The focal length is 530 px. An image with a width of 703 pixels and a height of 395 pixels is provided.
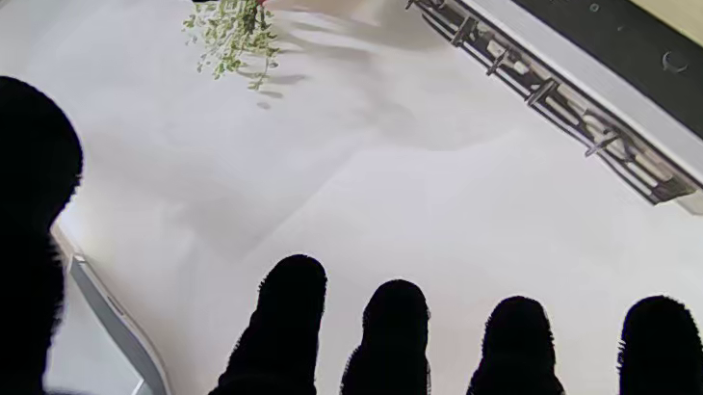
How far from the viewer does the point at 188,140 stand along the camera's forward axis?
68.8 centimetres

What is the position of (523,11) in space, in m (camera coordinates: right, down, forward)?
(0.182, -0.199, 0.558)

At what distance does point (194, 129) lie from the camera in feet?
2.26

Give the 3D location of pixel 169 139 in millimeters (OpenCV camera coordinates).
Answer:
(-249, -80, 696)

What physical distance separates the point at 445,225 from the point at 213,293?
0.958 feet

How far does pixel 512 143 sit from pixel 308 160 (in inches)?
9.23

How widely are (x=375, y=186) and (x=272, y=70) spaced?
209 mm

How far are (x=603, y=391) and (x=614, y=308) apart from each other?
0.08m

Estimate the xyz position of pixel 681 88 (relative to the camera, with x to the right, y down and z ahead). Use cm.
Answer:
(31.3, -10.5, 51.5)

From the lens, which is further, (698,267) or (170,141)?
(170,141)

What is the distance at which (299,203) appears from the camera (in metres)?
0.64

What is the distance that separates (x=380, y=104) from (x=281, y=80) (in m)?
0.14

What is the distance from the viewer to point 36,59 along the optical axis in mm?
773

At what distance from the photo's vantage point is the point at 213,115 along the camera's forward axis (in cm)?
68.4

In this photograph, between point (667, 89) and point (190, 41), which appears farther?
point (190, 41)

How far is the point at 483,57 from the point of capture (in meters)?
0.59

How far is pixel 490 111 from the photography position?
0.59 m

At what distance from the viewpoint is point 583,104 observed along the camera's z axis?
0.55m

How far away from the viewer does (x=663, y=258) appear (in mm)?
514

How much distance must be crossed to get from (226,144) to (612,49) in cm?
45.2
